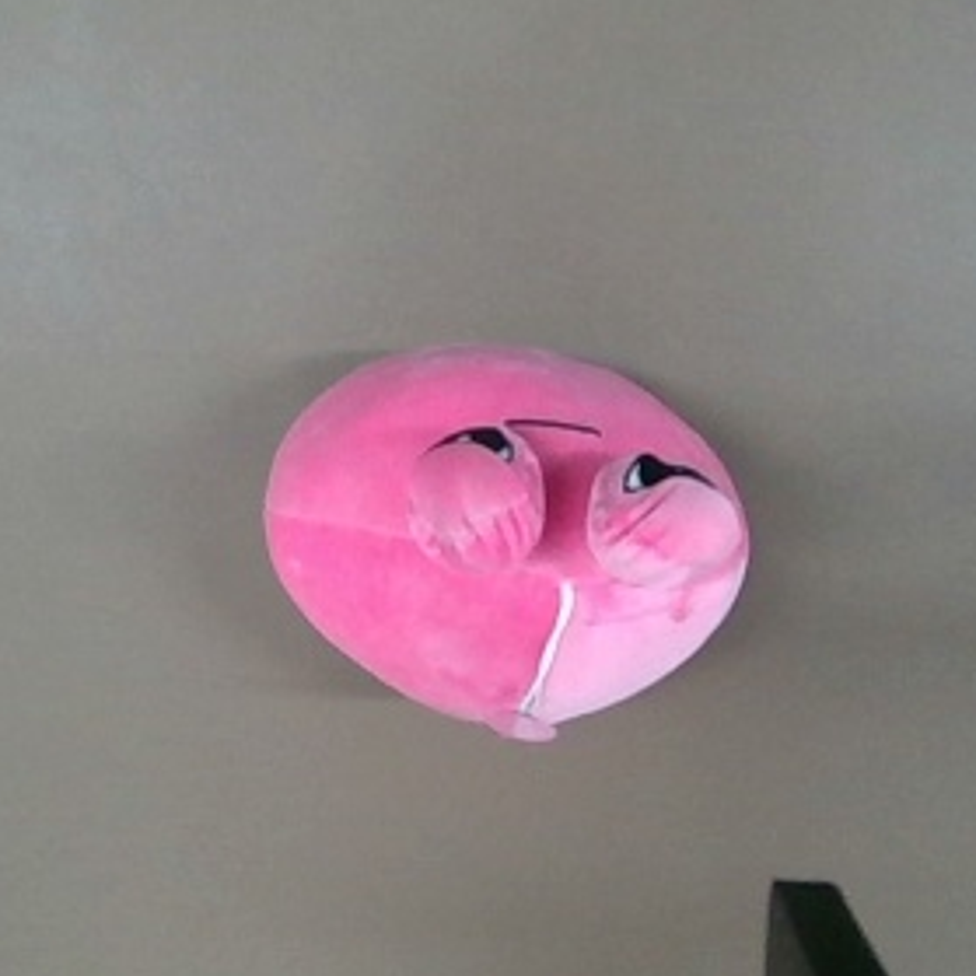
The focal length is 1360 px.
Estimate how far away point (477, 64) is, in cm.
59.7
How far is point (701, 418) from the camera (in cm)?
62.0
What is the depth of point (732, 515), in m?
0.438
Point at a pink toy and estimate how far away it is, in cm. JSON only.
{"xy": [498, 522], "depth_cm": 42.2}
